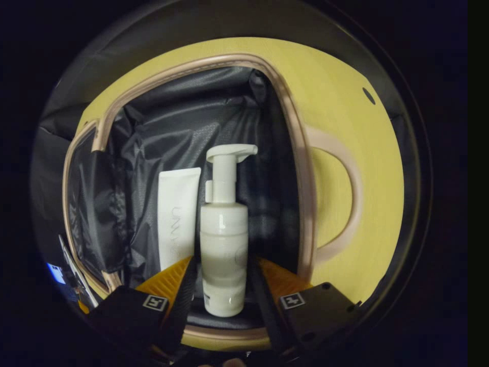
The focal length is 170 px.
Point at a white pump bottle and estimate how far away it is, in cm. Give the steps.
Position in the image: (223, 244)
Opposite edges: (199, 227), (248, 231)
Apparent span = sqrt((248 - 199)^2 + (231 - 227)^2) = 49 px
Actual span: about 3.5 cm
Depth = focal length * actual span / apparent span = 170 * 3.5 / 49 = 12.1 cm
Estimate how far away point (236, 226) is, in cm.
11.5
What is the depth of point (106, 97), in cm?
21.2
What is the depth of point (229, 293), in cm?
11.5
